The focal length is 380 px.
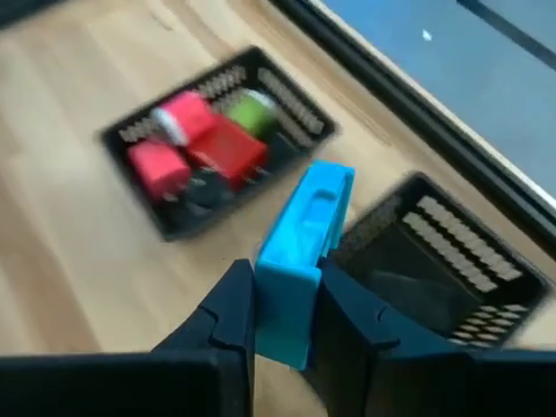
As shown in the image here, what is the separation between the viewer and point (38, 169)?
33.0 centimetres

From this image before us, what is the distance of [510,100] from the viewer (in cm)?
146.7

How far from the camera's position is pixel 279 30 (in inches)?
16.01

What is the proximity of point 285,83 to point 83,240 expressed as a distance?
0.214m

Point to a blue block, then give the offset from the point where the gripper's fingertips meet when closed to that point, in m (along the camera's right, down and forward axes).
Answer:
(304,265), offset (0.003, -0.006, -0.020)

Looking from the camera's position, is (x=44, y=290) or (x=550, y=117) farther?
(x=550, y=117)

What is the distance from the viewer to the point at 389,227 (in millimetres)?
308

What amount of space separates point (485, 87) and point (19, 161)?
160.6 cm

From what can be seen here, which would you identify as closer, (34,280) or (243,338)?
(243,338)

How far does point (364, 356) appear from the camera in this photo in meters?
0.062

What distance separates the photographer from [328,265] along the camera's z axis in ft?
0.327

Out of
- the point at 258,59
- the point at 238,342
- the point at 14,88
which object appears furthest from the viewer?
the point at 14,88

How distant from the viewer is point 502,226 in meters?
0.317

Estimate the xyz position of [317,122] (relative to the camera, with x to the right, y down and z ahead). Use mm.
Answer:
(32, -69, 305)

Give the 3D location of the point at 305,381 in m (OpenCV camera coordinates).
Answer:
(0.019, 0.122, 0.263)

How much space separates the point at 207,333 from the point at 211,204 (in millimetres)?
222

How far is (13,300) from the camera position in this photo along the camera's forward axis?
0.921 feet

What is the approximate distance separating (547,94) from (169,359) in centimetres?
182.9
